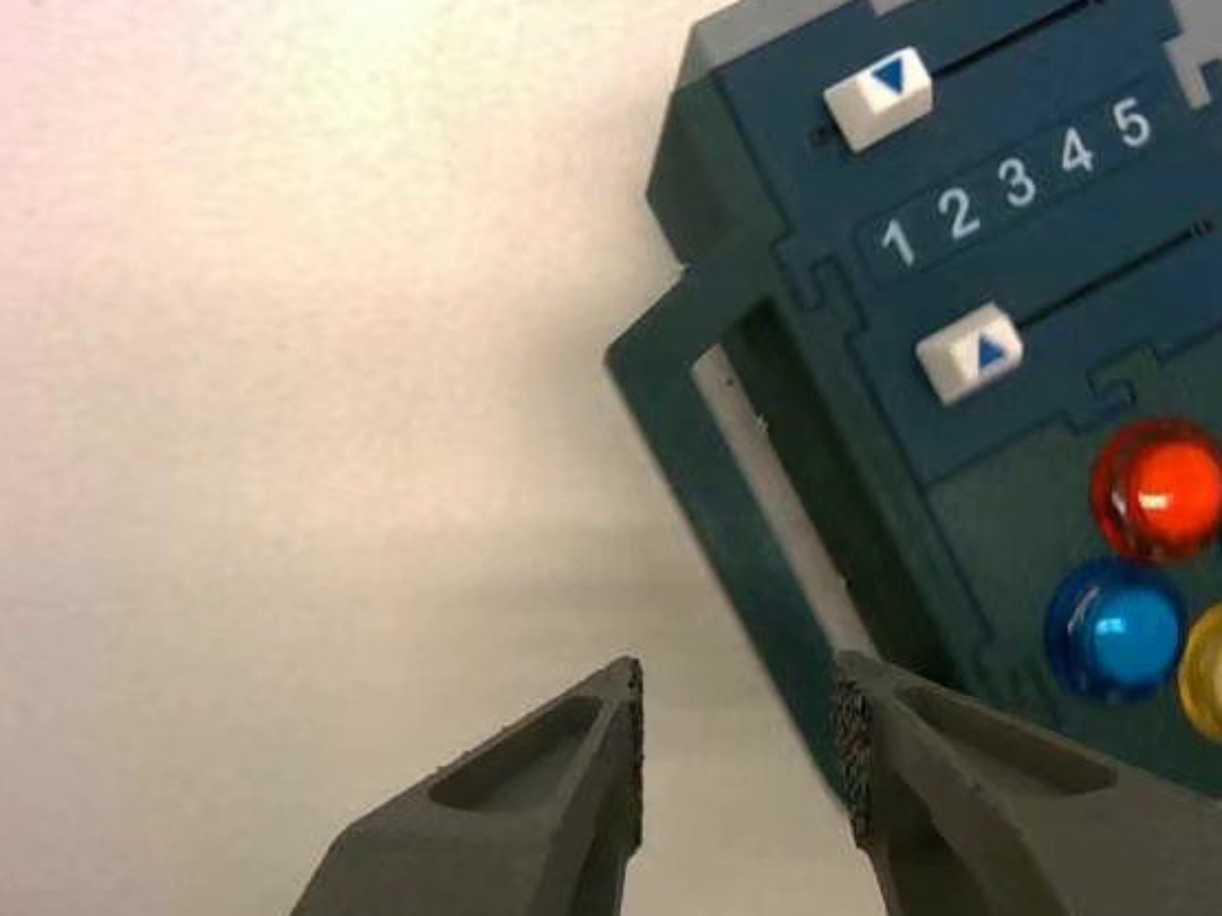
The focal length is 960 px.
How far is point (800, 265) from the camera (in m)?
0.202
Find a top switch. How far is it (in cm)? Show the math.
Location: (877, 100)
Edges: (837, 124), (927, 73)
Span in the image = √((927 − 837)² + (124 − 73)²) = 103 px
True span ≈ 2.0 cm
Depth = focal length × true span / span in the image = 960 × 2.0 / 103 = 18.6 cm
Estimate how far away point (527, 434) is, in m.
0.283
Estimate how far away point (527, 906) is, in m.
0.073
